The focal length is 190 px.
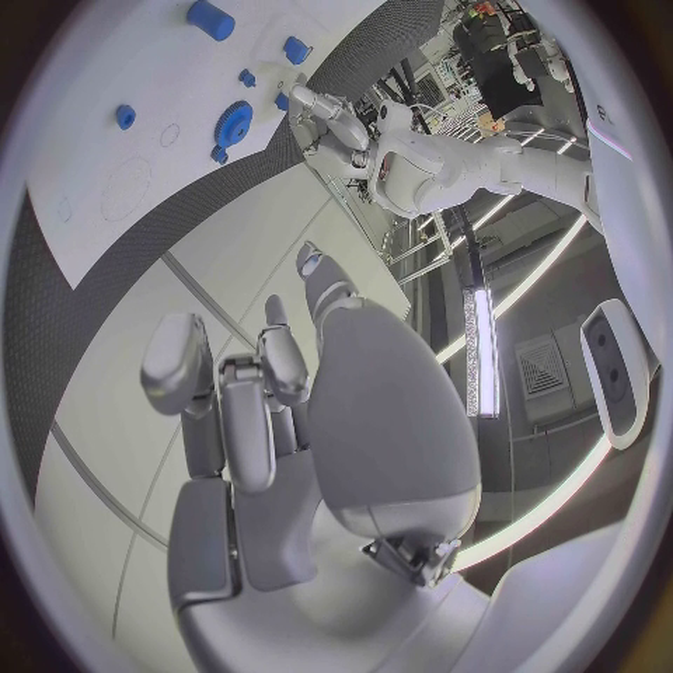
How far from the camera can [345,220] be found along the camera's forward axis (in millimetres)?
1250

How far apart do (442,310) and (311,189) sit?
231.1cm

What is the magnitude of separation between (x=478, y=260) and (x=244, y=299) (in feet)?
3.870

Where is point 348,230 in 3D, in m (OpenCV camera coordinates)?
(0.124, -0.598, 1.258)

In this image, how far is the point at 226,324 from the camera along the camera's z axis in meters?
0.947

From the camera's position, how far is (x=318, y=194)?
128.1 centimetres

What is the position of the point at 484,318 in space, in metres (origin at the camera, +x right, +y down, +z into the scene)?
(0.549, -0.050, 0.548)

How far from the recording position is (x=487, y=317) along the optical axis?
54.2 centimetres

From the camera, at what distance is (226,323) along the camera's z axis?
0.948 meters

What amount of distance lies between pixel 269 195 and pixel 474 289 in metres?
1.181

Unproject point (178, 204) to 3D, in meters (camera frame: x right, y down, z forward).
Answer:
(-0.258, -0.180, 0.231)

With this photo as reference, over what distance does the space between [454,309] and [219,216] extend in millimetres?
2866

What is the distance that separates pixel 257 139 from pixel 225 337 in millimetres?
862

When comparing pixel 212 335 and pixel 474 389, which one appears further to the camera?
pixel 212 335

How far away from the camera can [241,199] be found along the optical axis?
0.918m

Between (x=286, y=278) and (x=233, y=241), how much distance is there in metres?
0.411

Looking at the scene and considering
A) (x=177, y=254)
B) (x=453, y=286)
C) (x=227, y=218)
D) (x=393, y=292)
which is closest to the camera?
(x=177, y=254)

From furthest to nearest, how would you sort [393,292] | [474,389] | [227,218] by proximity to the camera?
[393,292] > [227,218] > [474,389]

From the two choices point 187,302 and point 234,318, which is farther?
point 234,318

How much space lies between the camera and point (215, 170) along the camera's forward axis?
0.254m

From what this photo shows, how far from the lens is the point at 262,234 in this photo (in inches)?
42.57

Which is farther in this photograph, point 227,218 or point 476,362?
point 227,218

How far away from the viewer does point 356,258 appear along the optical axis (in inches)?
50.77
